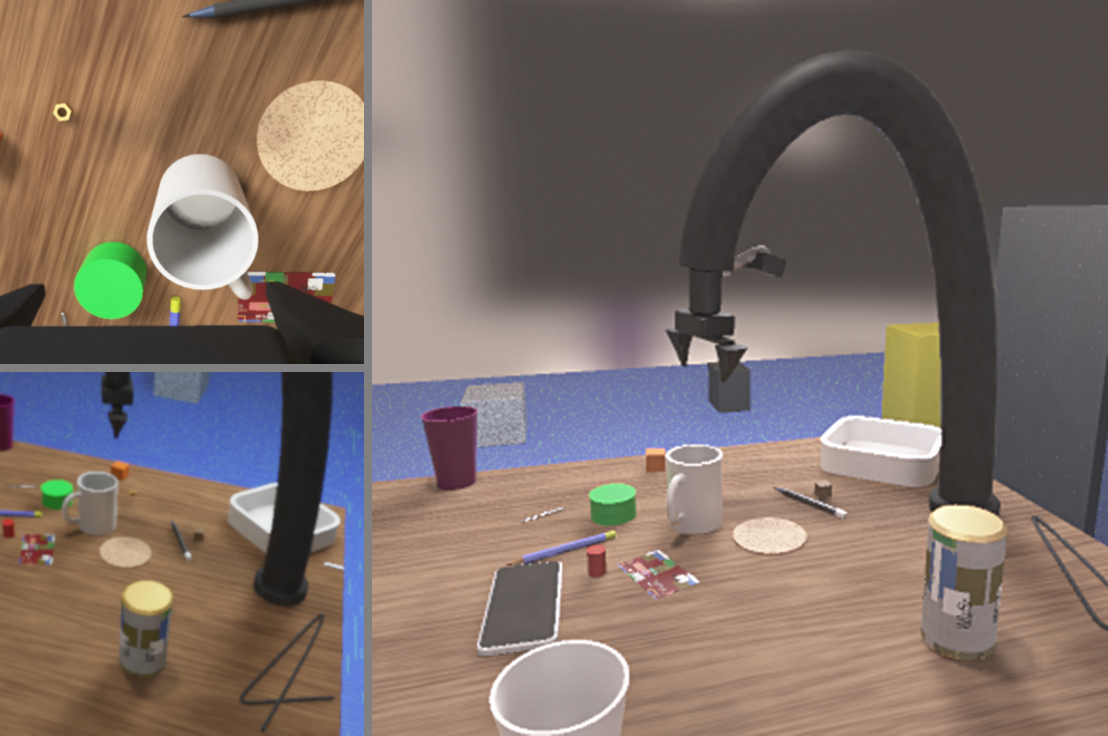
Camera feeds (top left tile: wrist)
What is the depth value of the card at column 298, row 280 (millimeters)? The card at column 298, row 280 sits about 350 millimeters away.
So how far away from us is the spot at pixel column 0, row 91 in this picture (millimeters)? The depth is 306 millimeters.
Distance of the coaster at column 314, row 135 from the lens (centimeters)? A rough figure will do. I'd say 31 centimeters.
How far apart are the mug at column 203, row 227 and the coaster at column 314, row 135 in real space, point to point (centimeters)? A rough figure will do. Somewhere around 12 centimeters.
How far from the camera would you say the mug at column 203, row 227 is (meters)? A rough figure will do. It's roughly 0.33 meters from the lens.
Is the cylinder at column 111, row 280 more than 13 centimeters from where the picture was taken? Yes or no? yes
